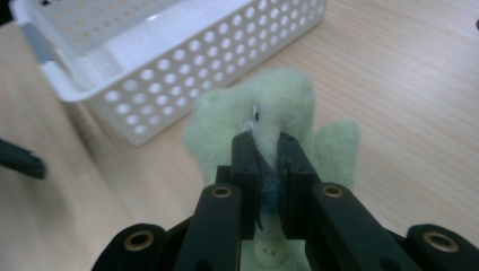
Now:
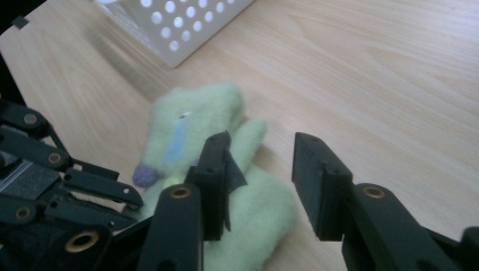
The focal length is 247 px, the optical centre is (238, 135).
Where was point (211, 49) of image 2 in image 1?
[180, 131]
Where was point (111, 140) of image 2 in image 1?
[54, 224]
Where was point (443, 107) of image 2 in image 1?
hidden
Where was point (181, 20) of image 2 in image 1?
[150, 107]
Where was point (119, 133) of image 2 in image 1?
[64, 217]
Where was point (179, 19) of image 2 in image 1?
[147, 106]
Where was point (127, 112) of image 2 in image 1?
[78, 190]
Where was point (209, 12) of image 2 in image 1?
[182, 98]
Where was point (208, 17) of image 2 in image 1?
[181, 102]
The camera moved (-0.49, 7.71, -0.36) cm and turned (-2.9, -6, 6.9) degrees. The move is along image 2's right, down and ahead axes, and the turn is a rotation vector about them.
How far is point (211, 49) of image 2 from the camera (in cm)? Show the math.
Match in image 1: (180, 131)
Lens distortion: small
With the camera's turn undone = (180, 131) rotated by (2.9, 6, -6.9) degrees = (206, 124)
Parallax in y = 124 − 49 = 75 px
Pixels from centre = 124 − 135 = -11 px
Depth = (focal length × move down − pixels from centre × move ahead) / parallax = (247 × 7.71 − (-11) × (-0.36)) / 75 = (1904.37 − 3.96) / 75 = 1900.41 / 75 = 25.3 cm
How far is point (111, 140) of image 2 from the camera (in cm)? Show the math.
Match in image 1: (54, 224)
Lens distortion: small
With the camera's turn undone = (54, 224) rotated by (2.9, 6, -6.9) degrees = (104, 223)
Parallax in y = 223 − 140 = 83 px
Pixels from centre = 223 − 135 = 88 px
Depth = (focal length × move down − pixels from centre × move ahead) / parallax = (247 × 7.71 − 88 × (-0.36)) / 83 = (1904.37 − (-31.68)) / 83 = 1936.05 / 83 = 23.3 cm
